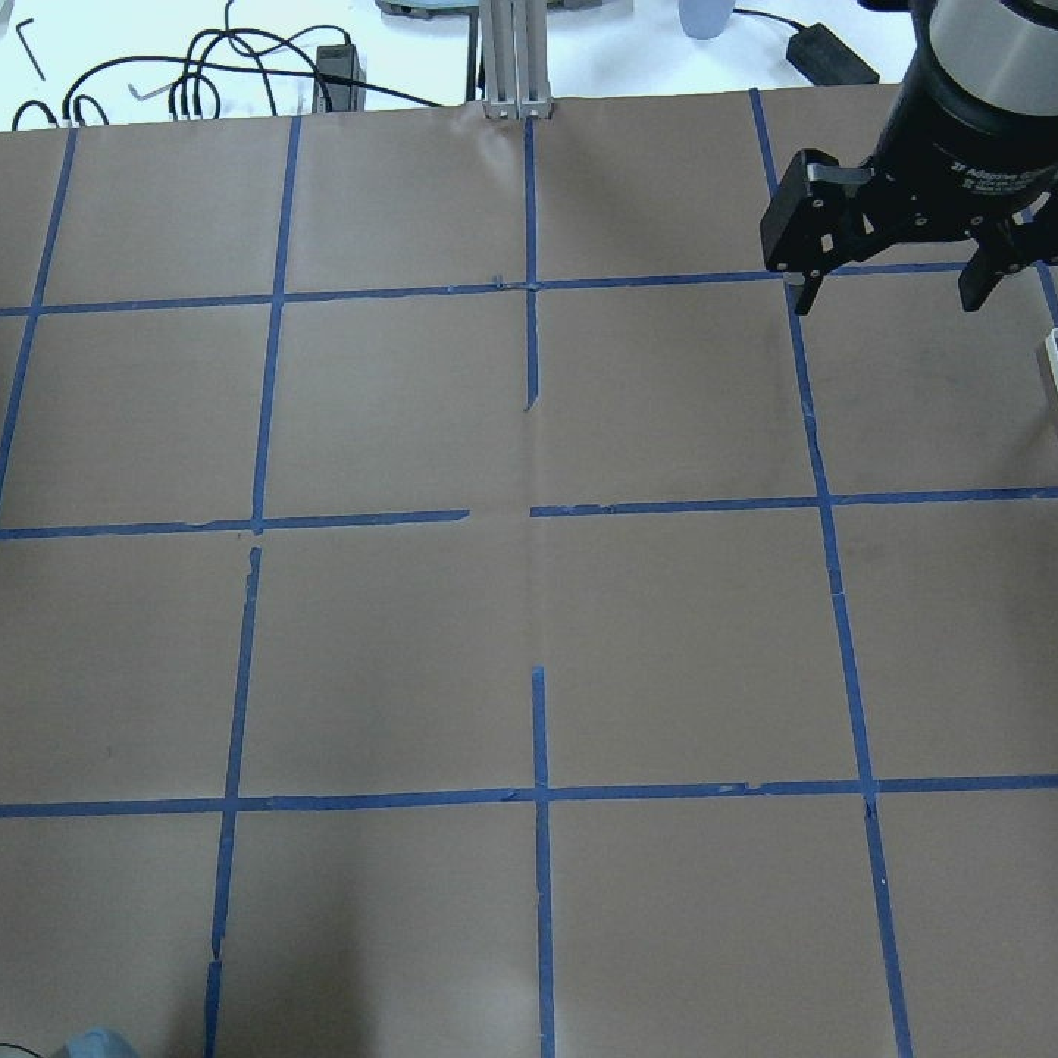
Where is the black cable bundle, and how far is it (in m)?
(325, 58), 1.208 m
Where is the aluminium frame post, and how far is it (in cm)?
(515, 33), 97.0 cm
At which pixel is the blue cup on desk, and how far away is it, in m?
(703, 19), 1.188 m
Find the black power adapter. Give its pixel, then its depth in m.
(822, 56), 1.147 m
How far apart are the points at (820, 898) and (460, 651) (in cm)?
32.7
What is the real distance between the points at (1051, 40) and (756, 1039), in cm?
62.9
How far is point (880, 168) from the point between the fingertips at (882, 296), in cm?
11.9
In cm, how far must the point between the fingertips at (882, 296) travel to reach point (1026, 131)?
16.1
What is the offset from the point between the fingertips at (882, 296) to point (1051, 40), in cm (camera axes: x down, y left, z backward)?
-4.1, 1.7, 20.7
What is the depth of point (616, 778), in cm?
78.6
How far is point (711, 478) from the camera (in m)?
0.887
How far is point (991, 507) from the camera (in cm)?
86.4
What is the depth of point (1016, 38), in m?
0.358
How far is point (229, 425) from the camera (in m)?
0.939
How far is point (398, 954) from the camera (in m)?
0.742
